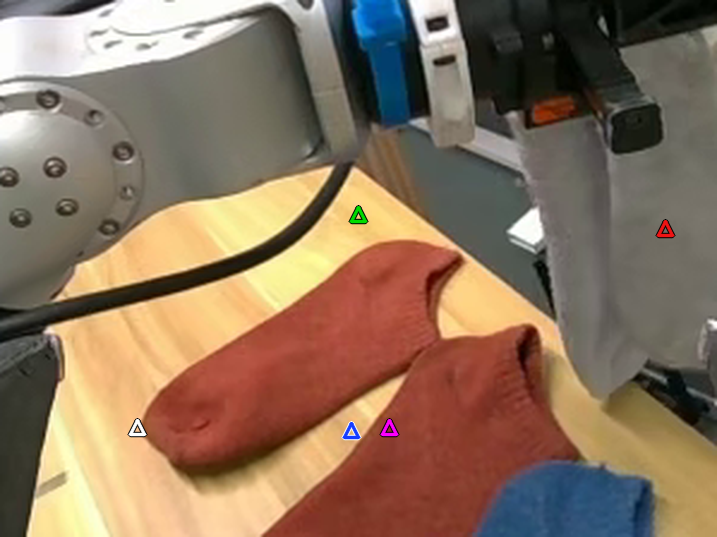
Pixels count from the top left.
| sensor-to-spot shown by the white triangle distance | 51.6cm |
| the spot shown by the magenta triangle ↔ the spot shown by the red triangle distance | 16.9cm |
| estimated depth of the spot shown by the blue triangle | 46.4cm |
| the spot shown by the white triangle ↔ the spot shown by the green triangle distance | 18.7cm |
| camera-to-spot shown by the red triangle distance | 33.8cm |
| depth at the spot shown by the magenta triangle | 44.6cm |
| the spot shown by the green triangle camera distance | 58.6cm |
